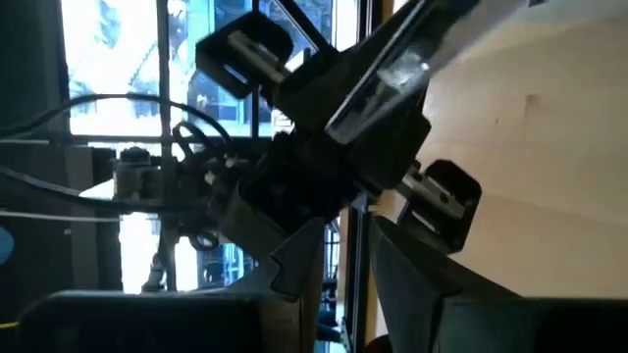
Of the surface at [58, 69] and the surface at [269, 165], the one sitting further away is the surface at [58, 69].
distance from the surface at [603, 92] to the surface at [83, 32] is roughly 11 ft
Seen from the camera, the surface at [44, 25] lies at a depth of 8 ft.
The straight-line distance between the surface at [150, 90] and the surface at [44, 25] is 3 ft.
